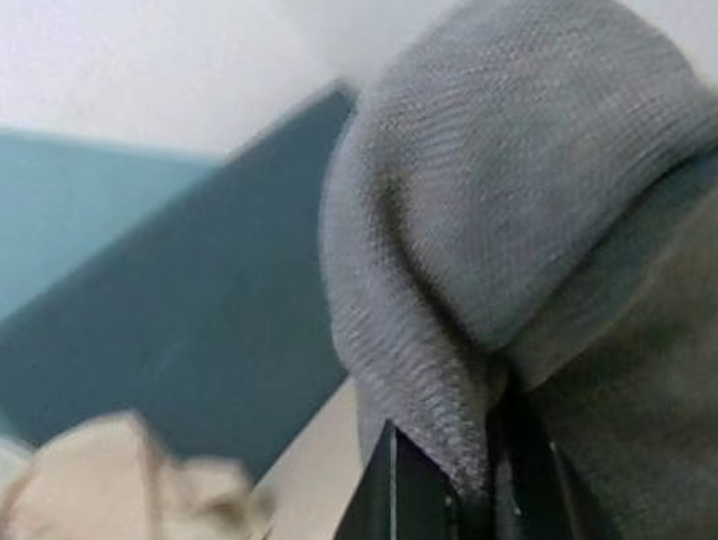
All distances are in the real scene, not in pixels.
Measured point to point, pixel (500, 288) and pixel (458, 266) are 0.6 centimeters apart.
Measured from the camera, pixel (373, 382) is 8.6 centimeters away.
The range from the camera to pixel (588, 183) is 7.7 centimeters.
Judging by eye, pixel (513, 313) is 8.3 centimeters from the camera.
